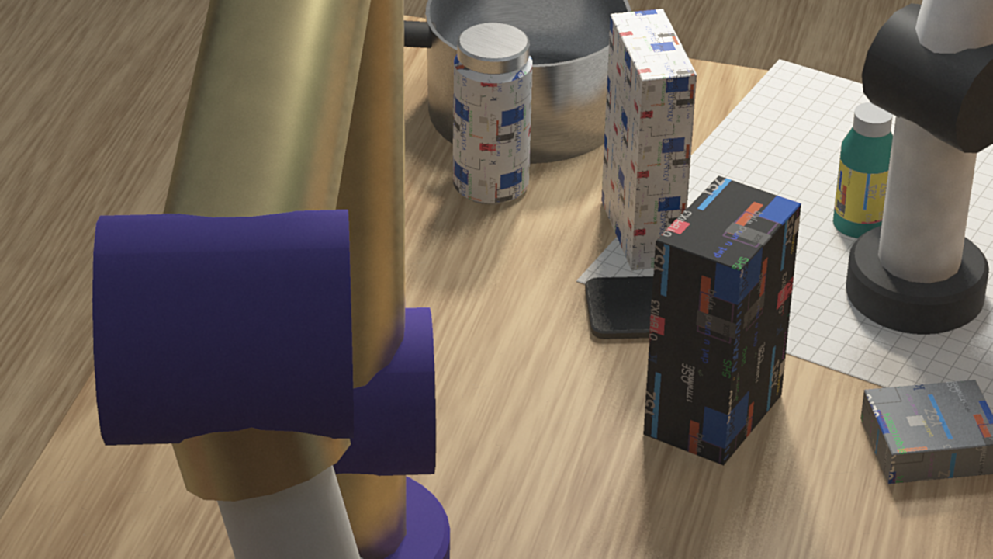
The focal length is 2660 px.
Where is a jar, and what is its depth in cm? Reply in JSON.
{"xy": [492, 113], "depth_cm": 207.7}
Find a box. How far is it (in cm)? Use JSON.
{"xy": [720, 318], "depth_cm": 181.0}
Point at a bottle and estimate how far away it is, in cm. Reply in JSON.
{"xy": [863, 171], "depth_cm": 206.8}
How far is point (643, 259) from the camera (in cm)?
206.1
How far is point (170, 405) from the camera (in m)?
1.199
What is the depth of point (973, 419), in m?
1.881
